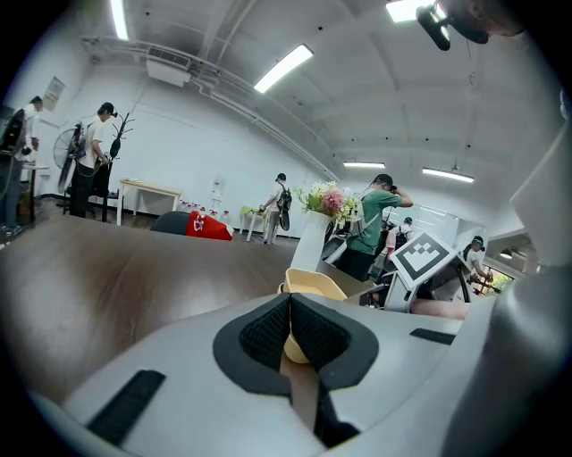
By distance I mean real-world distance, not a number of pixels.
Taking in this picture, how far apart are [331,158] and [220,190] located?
404.2 cm

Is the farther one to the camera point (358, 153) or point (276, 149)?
point (358, 153)

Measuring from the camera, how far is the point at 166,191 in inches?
63.26

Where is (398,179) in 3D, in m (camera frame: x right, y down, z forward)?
(3.598, -1.541, 3.526)

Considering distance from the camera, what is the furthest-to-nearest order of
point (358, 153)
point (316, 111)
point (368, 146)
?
1. point (358, 153)
2. point (368, 146)
3. point (316, 111)

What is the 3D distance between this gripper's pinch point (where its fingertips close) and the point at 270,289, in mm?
259

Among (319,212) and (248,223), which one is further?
(248,223)

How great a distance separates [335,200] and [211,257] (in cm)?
41.2

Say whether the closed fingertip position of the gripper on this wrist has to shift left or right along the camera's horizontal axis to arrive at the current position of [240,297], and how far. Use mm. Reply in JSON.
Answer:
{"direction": "left", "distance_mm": 110}

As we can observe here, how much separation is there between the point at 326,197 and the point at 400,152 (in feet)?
14.893

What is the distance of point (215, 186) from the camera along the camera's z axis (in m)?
2.750

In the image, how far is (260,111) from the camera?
265.9 centimetres

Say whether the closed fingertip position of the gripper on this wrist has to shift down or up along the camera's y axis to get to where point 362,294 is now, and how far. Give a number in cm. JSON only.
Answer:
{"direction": "down", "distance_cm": 4.8}

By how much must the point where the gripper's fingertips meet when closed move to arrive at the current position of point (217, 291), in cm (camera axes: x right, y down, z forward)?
(-16.1, 8.9, 15.3)

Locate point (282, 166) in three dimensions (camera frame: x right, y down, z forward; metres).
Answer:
(-0.120, -1.768, 3.721)

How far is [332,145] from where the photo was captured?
419.9cm

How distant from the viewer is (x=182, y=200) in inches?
93.64

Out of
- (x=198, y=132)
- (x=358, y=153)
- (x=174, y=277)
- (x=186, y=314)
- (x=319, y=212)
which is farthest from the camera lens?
(x=358, y=153)

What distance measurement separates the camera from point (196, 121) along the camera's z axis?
207.9cm

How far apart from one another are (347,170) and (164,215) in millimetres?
5590

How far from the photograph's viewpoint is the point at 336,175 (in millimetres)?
4988

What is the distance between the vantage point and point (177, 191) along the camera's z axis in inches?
67.74

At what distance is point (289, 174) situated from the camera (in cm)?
393.1

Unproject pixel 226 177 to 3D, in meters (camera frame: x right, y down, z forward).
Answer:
(-1.382, -1.150, 2.842)

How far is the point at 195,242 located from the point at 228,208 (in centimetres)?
284.1

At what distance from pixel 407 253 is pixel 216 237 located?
83.1cm

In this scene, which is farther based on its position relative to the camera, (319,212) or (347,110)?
(347,110)
